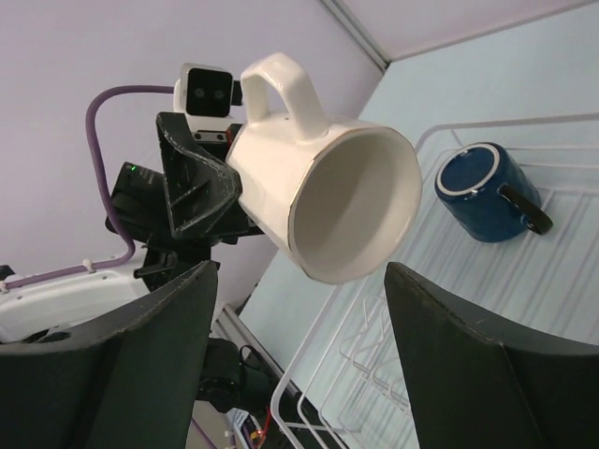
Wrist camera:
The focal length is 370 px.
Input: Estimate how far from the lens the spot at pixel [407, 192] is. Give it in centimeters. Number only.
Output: 19.7
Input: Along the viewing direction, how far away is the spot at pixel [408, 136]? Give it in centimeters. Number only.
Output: 68.4
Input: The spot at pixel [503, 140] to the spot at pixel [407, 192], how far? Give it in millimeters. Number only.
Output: 397
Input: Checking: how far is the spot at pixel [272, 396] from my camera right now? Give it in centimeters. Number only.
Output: 55.3
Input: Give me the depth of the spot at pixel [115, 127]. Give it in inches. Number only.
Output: 27.4
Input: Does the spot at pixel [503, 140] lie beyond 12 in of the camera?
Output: yep
